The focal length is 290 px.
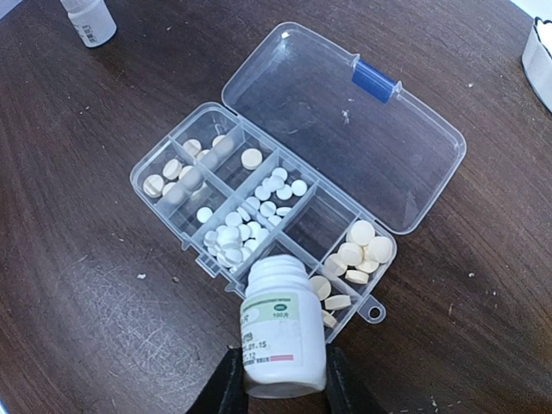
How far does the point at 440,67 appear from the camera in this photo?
0.193 m

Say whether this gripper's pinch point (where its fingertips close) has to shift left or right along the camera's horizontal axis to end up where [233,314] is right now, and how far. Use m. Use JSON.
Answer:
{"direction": "left", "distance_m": 0.024}

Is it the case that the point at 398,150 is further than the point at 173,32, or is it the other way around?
the point at 173,32

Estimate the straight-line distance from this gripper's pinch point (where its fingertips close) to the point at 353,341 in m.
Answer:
0.051

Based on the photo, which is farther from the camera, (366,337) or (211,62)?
(211,62)

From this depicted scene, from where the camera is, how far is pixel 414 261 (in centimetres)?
14.2

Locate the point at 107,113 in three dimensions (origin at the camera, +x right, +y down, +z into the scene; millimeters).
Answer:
(-120, -63, 171)

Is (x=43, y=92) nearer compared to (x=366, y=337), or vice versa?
(x=366, y=337)

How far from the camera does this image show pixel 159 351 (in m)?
0.125

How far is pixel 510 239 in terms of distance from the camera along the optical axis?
0.147 meters

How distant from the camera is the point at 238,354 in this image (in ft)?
0.283

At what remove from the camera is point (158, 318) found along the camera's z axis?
0.427ft

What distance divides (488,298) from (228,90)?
20.3 centimetres

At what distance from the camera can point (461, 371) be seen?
121mm

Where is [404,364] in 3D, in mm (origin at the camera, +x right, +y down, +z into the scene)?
(63, 81, 125)

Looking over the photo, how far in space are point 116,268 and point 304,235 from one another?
102 millimetres

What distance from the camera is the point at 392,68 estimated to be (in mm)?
188

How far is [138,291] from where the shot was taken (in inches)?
5.28

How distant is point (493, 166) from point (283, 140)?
0.146 m

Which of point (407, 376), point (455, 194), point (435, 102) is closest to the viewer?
point (407, 376)

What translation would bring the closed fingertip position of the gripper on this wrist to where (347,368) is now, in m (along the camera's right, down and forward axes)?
(0.018, -0.007, -0.017)

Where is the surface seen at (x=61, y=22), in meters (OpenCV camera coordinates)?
(-0.245, -0.204, 0.217)

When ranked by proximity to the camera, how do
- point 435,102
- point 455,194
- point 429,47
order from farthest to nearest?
point 429,47, point 435,102, point 455,194

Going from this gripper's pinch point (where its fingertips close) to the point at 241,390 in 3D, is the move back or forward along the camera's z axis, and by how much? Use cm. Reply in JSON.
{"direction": "back", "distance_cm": 1.7}

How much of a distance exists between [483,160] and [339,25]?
0.498 ft

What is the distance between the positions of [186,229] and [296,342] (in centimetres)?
8.6

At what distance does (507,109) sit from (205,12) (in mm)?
268
